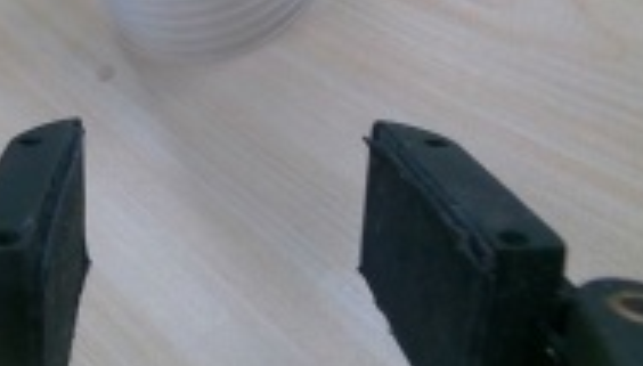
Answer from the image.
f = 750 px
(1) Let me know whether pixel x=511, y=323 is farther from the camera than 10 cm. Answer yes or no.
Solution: no
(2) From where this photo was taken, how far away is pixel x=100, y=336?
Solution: about 17.2 cm
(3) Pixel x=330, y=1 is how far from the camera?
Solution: about 22.1 cm
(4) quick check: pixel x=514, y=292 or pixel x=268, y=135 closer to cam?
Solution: pixel x=514, y=292
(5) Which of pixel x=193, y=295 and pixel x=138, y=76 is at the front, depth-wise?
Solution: pixel x=193, y=295
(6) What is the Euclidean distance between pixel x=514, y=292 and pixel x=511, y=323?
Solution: about 0.3 cm
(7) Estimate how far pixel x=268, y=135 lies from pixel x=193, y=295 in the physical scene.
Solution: about 4.8 cm
